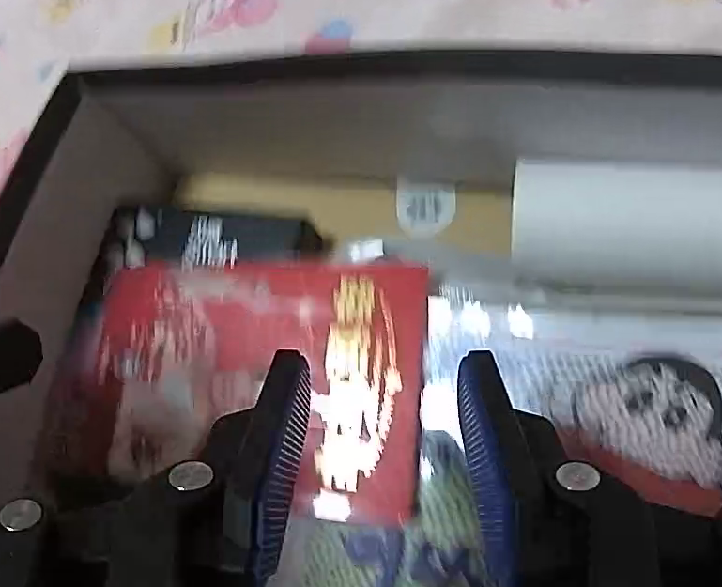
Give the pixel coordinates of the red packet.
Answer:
[259,373]

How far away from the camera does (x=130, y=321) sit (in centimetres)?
22.9

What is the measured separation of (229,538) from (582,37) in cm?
26.9

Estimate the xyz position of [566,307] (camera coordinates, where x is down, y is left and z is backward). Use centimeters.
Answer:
(0.6, -6.7, -18.3)

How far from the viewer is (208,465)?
8.8 centimetres

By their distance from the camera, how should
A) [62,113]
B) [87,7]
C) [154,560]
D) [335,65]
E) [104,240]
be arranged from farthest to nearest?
[87,7], [104,240], [62,113], [335,65], [154,560]

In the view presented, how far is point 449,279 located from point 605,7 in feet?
0.574

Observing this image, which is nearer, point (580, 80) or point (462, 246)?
point (580, 80)

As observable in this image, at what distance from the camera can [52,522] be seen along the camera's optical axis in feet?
0.239

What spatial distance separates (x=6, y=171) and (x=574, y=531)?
1.340 ft

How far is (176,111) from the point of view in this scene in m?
0.215

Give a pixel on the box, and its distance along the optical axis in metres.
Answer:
(484, 63), 0.156 metres

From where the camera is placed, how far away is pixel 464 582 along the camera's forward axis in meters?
0.164

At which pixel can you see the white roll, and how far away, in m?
(658, 232), 0.164 m

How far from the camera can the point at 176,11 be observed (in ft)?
1.146

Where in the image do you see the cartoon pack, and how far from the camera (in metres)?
(663, 410), 0.161 metres

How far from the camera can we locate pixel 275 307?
21.2cm

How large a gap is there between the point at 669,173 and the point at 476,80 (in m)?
0.072

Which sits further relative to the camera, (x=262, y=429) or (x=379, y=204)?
(x=379, y=204)

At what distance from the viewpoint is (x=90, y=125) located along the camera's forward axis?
0.756 feet

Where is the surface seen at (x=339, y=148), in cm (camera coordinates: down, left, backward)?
(-5.5, 0.8, -21.7)
